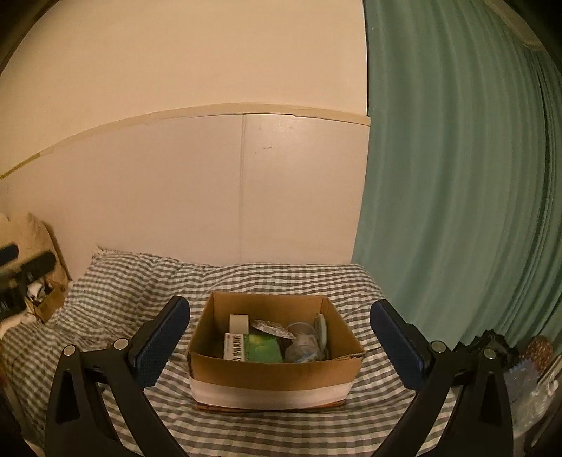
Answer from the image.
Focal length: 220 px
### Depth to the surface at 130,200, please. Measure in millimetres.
529 millimetres.

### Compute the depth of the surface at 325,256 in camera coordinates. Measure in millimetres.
610 millimetres.

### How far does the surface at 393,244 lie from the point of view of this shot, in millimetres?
675 millimetres.

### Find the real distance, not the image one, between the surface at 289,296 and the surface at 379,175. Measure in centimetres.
41.7 centimetres.

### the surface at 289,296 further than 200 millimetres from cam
Yes.

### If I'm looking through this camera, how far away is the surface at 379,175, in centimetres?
55.1 centimetres.

